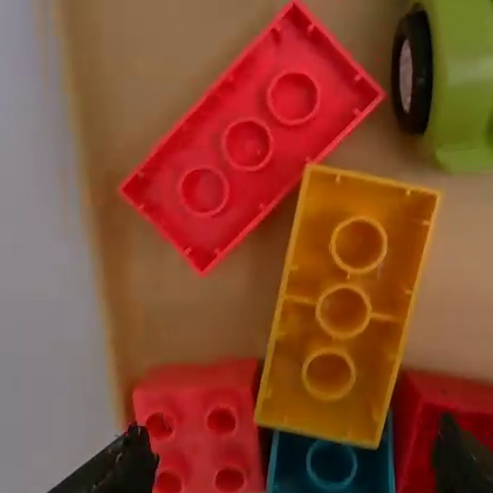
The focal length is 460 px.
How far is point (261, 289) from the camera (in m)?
0.134
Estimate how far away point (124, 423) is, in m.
0.137
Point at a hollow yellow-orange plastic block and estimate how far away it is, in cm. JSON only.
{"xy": [361, 228], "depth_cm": 10.9}
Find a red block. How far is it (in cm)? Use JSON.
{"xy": [290, 98], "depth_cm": 11.4}
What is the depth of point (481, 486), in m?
0.071
